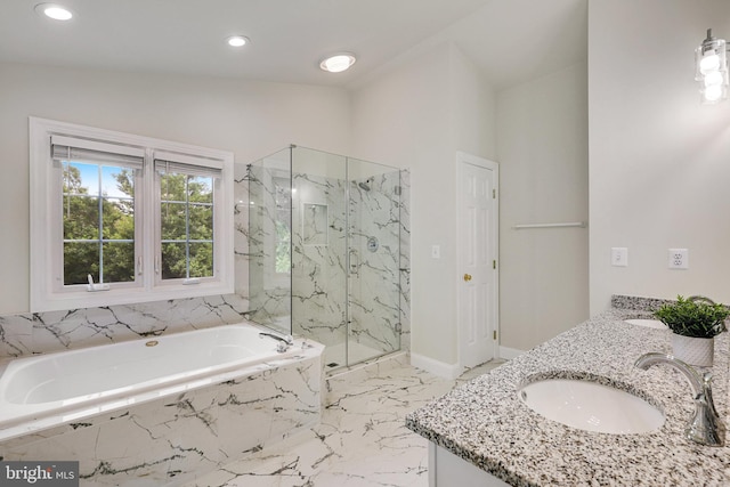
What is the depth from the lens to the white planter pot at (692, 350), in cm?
119.8
